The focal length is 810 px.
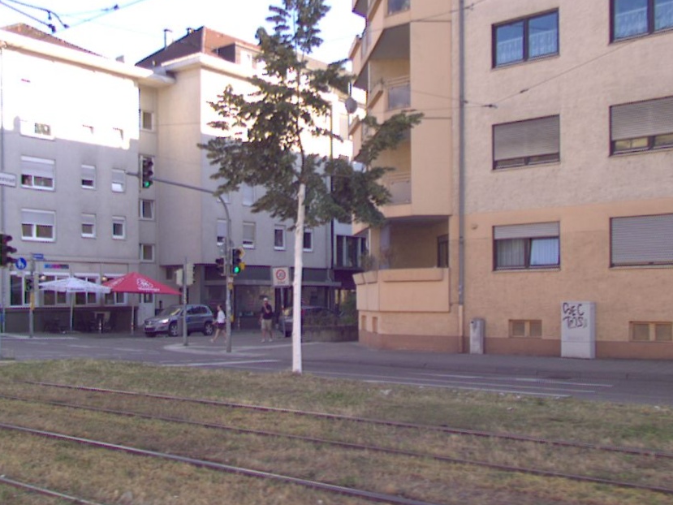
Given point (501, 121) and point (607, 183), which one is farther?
point (501, 121)

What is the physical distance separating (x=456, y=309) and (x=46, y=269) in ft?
89.1

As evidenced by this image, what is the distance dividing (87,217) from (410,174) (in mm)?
26826

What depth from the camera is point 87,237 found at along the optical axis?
45021 mm

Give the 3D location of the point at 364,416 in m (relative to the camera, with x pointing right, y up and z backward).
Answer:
(0.32, -1.87, -9.41)

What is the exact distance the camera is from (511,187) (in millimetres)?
22766

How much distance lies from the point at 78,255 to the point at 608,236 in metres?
31.6

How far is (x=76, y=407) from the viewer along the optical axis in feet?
32.5

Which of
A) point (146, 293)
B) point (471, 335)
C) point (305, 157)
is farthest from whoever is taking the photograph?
point (146, 293)

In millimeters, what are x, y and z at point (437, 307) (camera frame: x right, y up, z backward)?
(2927, -1588, -24062)

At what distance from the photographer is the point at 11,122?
41.6m

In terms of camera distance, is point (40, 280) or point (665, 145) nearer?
point (665, 145)

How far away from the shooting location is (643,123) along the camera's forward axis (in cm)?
2069

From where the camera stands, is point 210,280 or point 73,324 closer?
point 73,324

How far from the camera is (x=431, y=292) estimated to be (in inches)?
948

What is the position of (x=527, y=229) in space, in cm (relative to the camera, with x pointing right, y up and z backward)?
(513, 59, -2250)

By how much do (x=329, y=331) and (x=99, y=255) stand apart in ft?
64.9

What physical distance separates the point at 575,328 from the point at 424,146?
660cm

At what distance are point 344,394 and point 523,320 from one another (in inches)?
494

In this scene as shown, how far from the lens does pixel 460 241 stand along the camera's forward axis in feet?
77.6

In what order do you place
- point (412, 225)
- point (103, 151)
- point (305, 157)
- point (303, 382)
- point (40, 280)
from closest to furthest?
point (303, 382) < point (305, 157) < point (412, 225) < point (40, 280) < point (103, 151)

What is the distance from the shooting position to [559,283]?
71.5ft

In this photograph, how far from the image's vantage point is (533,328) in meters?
22.3
